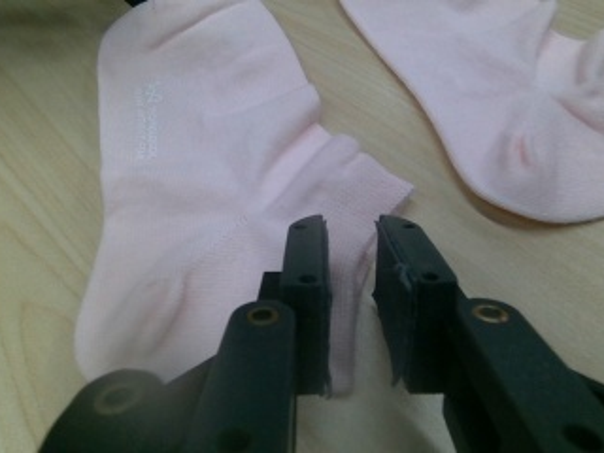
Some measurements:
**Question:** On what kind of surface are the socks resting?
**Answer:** On a light wood-grain surface.

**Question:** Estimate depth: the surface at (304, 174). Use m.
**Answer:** 0.133 meters

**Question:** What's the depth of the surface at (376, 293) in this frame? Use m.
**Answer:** 0.093 meters

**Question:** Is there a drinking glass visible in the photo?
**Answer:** No, there is not.

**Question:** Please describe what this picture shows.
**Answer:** The picture shows two pale pink socks lying on a light wood-grain surface, with the dark jaws of a gripper positioned at the opening of one of them.

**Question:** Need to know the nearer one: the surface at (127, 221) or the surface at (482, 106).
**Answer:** the surface at (127, 221)

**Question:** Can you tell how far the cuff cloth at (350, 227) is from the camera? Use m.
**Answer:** 0.113 meters

